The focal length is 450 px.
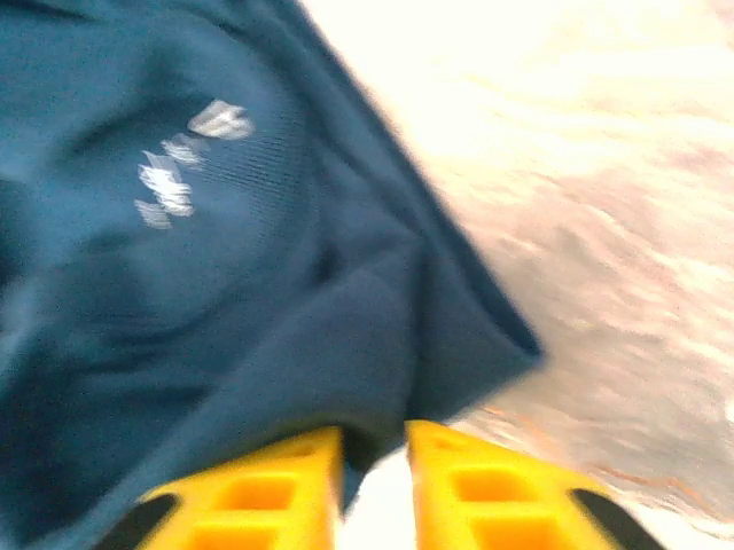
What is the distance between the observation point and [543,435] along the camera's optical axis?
10.3 cm

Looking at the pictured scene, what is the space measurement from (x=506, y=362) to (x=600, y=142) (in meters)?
0.051

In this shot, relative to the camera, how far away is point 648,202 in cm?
9.1

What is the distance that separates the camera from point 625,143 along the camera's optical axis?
0.091 metres

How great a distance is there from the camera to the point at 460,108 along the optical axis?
0.103 metres

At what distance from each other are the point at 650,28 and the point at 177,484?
0.389ft

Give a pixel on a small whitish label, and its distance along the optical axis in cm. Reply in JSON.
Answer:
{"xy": [172, 172], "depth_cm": 11.4}

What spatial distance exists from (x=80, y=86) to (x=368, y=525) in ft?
0.449

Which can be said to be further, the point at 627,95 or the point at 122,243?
the point at 122,243

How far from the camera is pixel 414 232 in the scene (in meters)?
0.101

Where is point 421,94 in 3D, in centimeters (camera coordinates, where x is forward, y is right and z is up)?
(10.7, 1.3, 4.3)

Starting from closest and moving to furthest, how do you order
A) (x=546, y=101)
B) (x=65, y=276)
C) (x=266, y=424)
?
(x=266, y=424), (x=546, y=101), (x=65, y=276)

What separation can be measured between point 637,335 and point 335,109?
3.32 inches

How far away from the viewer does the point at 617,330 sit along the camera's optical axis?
3.74 inches

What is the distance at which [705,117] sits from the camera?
0.085 m

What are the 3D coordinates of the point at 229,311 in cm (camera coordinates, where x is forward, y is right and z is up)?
(11.2, -3.5, -0.9)

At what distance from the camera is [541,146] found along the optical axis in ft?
0.319

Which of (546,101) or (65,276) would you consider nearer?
(546,101)
